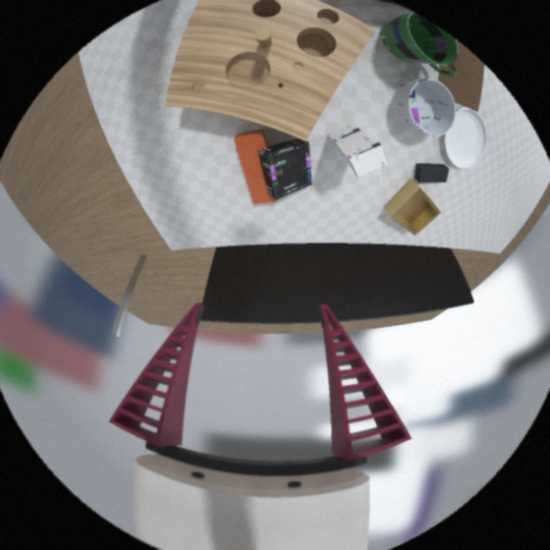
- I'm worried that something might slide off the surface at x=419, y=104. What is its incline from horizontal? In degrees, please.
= 0
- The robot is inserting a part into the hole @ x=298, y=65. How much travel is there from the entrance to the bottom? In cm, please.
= 0.5
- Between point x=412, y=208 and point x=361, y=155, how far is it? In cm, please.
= 27.5
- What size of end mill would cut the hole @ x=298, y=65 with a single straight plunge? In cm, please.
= 1.2
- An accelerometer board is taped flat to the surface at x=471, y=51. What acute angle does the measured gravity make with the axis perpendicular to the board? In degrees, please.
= 57
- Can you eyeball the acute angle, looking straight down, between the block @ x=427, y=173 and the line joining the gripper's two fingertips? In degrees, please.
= 18
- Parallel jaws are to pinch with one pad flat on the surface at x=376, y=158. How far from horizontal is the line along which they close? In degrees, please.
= 90
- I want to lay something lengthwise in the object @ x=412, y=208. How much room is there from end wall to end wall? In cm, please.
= 9.2
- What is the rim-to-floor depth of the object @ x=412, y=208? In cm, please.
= 3.2
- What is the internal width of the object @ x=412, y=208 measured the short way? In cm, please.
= 7.8
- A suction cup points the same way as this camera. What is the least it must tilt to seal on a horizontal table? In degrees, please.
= 57
